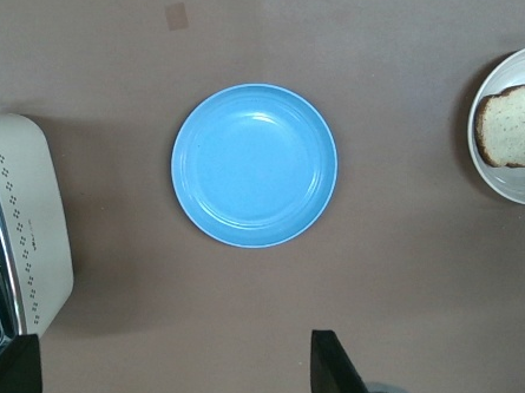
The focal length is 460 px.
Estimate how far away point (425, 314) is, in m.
0.602
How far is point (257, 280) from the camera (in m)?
0.591
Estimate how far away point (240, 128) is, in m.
0.554
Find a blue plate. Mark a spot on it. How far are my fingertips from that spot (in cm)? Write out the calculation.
Where the fingertips would meet: at (179, 341), depth: about 16.4 cm
Blue plate: at (254, 164), depth: about 56.2 cm
Forward = object depth - fingertip depth = 56.2 - 16.4 = 39.8 cm
Right of the fingertips: about 6.7 cm
Down from the fingertips: about -6.8 cm
Straight-line distance = sqrt(forward^2 + right^2 + down^2) = sqrt(39.8^2 + 6.7^2 + (-6.8)^2) = 40.9 cm
